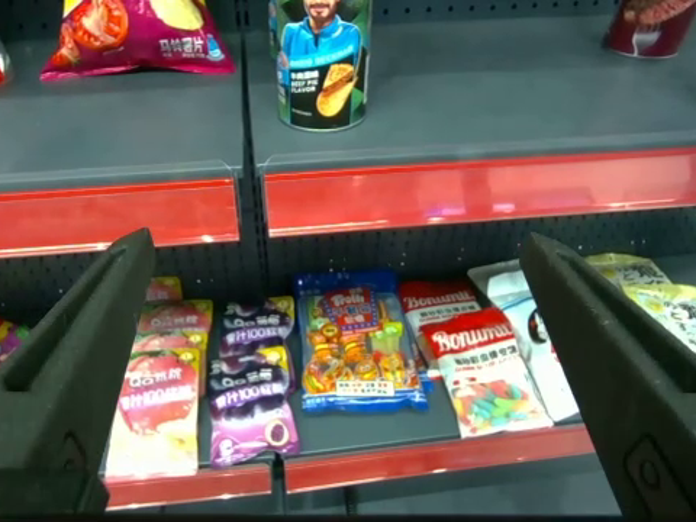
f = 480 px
Q1. If you measured from the camera, would the spot at pixel (341, 380) or the spot at pixel (210, 158) be closer? Reply in plain English.
A1. Looks like the spot at pixel (210, 158).

Q2. If you measured from the camera, would the spot at pixel (325, 382) or the spot at pixel (103, 355) be closer? Reply in plain English.
A2. Looks like the spot at pixel (103, 355).

Q3. If you measured from the camera, would the spot at pixel (187, 318) or the spot at pixel (577, 326) be closer? Reply in plain English.
A3. Looks like the spot at pixel (577, 326).

Q4. Guess how far the spot at pixel (93, 102) is from the lens. Measure in cm. Reply in plain English.
A4. 36.7 cm from the camera.

